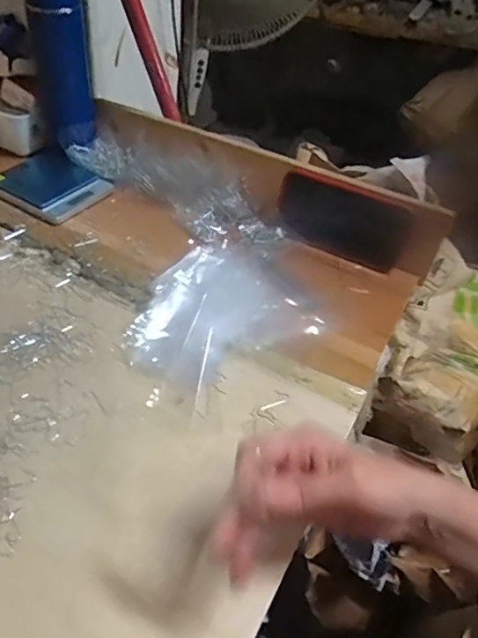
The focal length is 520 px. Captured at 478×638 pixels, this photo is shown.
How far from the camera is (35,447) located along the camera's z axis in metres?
0.405

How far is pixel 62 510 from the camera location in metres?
0.371

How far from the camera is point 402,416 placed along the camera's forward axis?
73.4cm

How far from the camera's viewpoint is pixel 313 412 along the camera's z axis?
1.533 feet

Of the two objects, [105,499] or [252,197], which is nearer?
[105,499]

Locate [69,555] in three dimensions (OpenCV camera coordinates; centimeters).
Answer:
(-11.7, 16.3, 34.9)

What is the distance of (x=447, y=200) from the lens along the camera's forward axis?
2130 mm

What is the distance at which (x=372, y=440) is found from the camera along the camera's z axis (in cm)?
76.9

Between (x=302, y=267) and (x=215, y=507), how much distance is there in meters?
0.306

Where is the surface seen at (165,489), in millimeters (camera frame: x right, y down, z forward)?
(-56, 128, 386)

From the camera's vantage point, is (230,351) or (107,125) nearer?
(230,351)

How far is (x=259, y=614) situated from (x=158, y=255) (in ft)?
1.275

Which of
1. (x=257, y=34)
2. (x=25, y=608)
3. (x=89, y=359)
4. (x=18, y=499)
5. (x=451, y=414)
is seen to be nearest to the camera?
(x=25, y=608)

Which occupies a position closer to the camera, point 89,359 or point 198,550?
point 198,550

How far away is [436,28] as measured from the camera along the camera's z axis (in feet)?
5.383

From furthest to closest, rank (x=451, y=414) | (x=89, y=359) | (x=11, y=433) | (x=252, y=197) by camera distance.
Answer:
(x=451, y=414) > (x=252, y=197) > (x=89, y=359) > (x=11, y=433)

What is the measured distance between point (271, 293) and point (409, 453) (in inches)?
14.79

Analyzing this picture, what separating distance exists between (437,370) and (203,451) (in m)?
0.456

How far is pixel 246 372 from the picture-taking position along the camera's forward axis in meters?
0.487

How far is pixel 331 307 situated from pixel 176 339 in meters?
0.169

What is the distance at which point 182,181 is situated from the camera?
663mm

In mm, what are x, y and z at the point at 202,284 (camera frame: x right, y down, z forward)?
(-39, -37, 556)

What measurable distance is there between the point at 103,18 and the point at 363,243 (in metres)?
0.448
